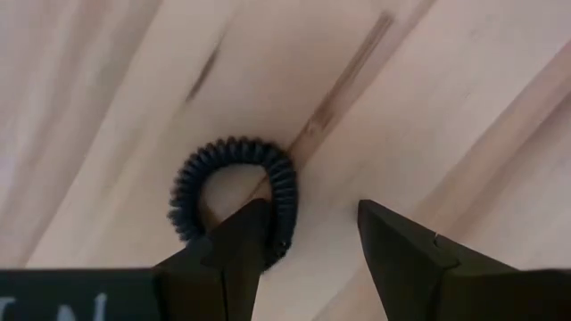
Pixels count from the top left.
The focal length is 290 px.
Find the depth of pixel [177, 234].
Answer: 4.6 in
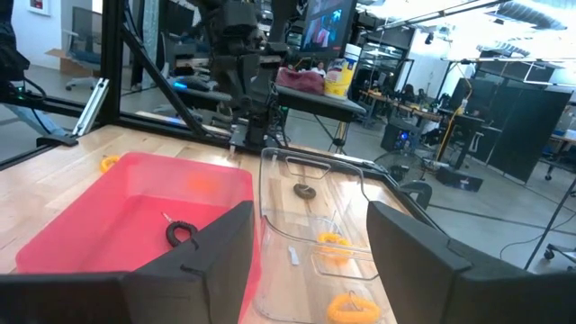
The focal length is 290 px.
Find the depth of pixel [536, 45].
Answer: 169.7 in
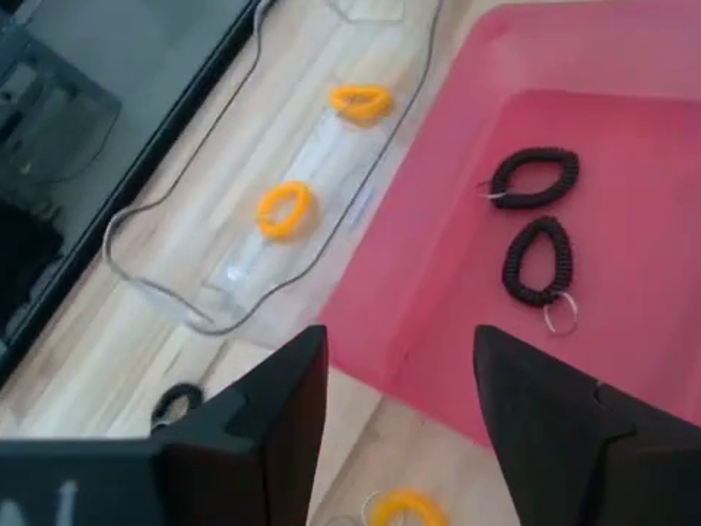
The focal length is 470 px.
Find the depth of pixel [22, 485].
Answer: 1.4 in
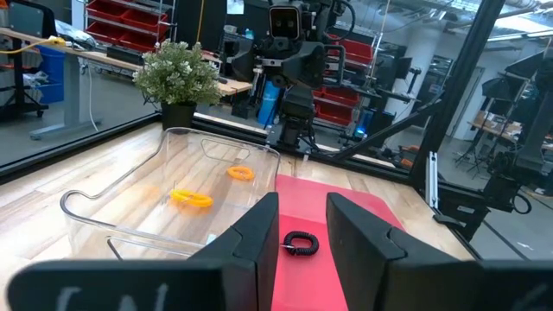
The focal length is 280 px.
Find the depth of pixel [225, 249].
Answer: 2.5 in
